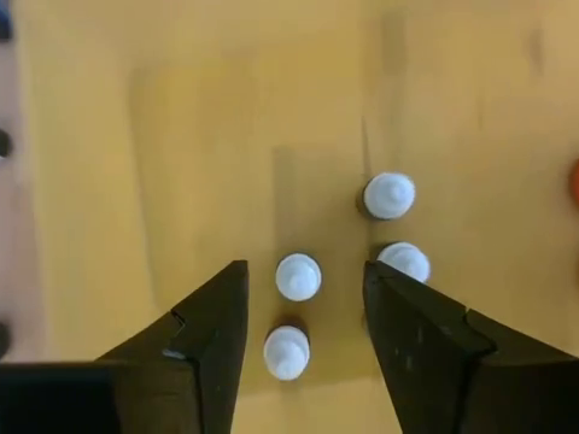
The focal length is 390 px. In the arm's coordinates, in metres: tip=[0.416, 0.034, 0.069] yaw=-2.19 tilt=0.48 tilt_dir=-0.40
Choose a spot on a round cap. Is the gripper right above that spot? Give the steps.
Round cap: at (298, 271)
Where the gripper would land: (315, 274)
Gap right in the image ≈ -0.006 m
Gap up in the image ≈ 0.001 m
Image right, in the arm's axes = (cos(yaw), sin(yaw)) = (cos(-2.19), sin(-2.19)) = (-0.580, -0.814)
Image up, in the arm's axes = (-sin(yaw), cos(yaw)) = (0.814, -0.580)
Move = gap right × image right + gap up × image up = -0.006 × (-0.580, -0.814) + 0.001 × (0.814, -0.580) = (0.004, 0.004) m
New position = tip + move = (0.416, 0.034) + (0.004, 0.004) = (0.420, 0.038) m
Distance to move = √(0.004² + 0.004²) = 0.006 m
Lined up (within 0.02 m)? 0.006 < 0.02, so yes
